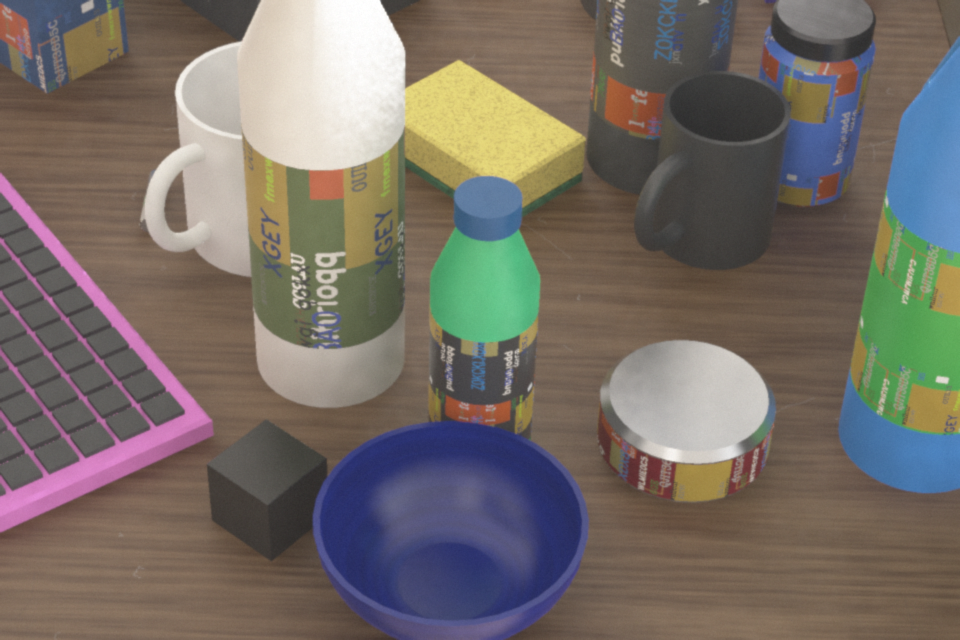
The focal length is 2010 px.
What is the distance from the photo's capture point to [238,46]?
1080 millimetres

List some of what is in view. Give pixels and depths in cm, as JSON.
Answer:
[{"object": "can", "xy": [685, 421], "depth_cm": 95.6}, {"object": "mug", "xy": [715, 177], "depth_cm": 105.2}]

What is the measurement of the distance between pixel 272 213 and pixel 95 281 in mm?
180

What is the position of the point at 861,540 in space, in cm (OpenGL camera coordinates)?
(18.0, -10.4, -95.0)

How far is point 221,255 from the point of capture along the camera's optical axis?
1077mm

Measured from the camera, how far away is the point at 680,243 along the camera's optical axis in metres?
1.090

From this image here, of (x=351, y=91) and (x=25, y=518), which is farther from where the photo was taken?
(x=25, y=518)

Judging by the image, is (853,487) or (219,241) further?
(219,241)

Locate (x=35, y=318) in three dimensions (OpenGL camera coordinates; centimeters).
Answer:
(-22.7, 0.1, -102.6)

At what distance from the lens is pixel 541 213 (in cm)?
112.7

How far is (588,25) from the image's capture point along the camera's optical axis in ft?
4.160

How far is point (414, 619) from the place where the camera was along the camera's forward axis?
848mm

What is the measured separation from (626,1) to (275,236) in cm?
24.9

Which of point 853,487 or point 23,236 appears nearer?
point 853,487

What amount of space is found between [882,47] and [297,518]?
1.764ft

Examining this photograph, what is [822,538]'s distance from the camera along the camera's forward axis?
950mm

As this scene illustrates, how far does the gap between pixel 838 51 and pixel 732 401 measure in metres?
0.215

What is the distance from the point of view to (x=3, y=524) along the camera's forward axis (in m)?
0.935
